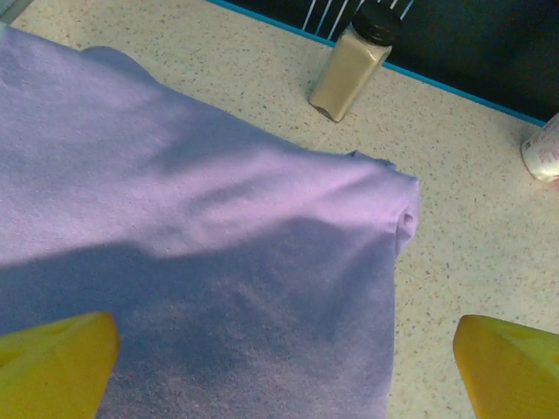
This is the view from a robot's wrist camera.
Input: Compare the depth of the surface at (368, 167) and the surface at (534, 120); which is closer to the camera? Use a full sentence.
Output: In the depth comparison of the surface at (368, 167) and the surface at (534, 120), the closer one is the surface at (368, 167).
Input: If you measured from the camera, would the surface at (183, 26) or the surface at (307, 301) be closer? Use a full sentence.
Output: The surface at (183, 26) and the surface at (307, 301) differ in depth, and the closer of them is the surface at (307, 301).
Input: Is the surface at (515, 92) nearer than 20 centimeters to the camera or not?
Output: no
